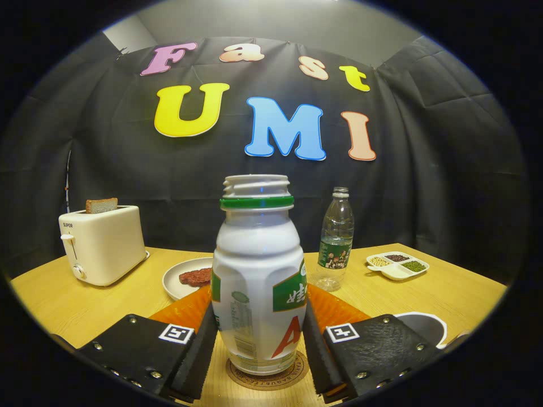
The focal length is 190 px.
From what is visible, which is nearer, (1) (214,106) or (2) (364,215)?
(1) (214,106)

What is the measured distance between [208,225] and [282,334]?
0.566 m

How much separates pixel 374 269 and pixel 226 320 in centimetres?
38.0

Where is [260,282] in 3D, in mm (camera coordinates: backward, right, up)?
(-79, -5, -42)

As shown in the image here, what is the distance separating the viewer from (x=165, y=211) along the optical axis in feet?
1.848

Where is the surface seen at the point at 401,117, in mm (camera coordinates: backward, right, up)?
(-731, 733, 557)

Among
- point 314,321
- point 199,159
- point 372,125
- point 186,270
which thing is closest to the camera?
point 314,321

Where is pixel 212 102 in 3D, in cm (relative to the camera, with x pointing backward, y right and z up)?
(-58.4, -21.9, 44.6)

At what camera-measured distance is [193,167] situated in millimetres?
581

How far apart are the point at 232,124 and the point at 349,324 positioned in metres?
0.696

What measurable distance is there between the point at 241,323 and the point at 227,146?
0.625 meters

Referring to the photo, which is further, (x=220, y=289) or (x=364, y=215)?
(x=364, y=215)

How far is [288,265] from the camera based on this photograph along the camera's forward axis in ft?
0.280

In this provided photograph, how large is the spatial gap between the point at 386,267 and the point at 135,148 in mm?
878

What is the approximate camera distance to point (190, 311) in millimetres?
82

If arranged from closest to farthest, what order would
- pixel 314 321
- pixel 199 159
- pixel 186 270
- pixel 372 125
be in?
pixel 314 321 < pixel 186 270 < pixel 199 159 < pixel 372 125

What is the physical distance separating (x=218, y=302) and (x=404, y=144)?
105.5 cm

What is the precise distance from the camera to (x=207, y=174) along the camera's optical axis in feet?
1.951

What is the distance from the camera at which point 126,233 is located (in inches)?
11.43

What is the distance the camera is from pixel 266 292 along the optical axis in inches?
3.10

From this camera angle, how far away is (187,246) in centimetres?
58.5

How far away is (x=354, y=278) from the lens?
0.328m

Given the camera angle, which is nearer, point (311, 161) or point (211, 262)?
point (211, 262)
